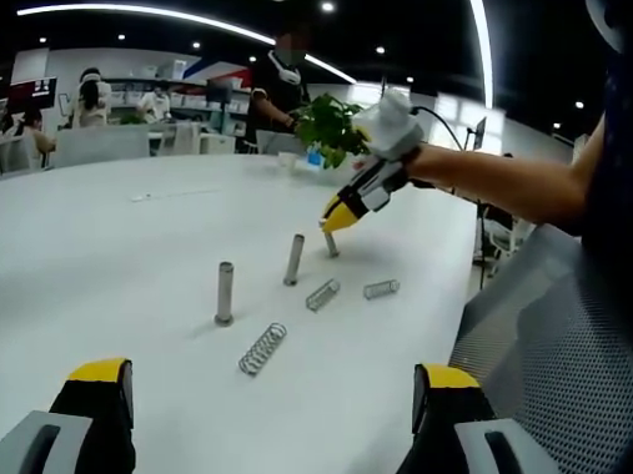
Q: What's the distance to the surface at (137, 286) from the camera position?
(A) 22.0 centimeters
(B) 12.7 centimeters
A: A
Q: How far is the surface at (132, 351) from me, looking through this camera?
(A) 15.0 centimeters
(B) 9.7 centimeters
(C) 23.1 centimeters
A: A
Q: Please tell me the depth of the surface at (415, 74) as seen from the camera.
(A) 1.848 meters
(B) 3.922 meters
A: B
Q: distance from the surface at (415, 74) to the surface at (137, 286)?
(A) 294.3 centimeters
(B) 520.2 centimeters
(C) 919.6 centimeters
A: B
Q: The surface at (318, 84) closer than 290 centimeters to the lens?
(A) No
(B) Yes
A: A
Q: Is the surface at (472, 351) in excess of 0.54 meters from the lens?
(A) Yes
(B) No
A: B
